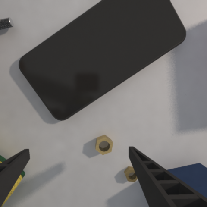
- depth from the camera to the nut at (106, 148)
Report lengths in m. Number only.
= 0.154
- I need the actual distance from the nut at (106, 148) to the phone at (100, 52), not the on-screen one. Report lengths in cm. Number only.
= 9.4
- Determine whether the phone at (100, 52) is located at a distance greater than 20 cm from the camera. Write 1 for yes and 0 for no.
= 0
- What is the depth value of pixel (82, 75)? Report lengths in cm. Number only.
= 13.8
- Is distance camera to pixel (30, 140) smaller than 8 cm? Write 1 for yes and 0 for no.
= 0
